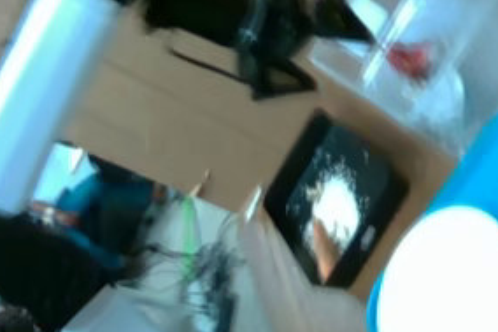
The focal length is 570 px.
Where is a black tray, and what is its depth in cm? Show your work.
Pixel: (327, 144)
Endpoints: (296, 256), (366, 143)
Size in the image = √((366 - 296)² + (256 - 143)²) = 133 px
Physical size ≈ 19.3 cm
Depth = focal length × physical size / size in the image = 570 × 19.3 / 133 = 82.7 cm
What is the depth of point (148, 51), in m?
0.88
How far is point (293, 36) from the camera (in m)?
0.52
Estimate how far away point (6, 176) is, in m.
0.41
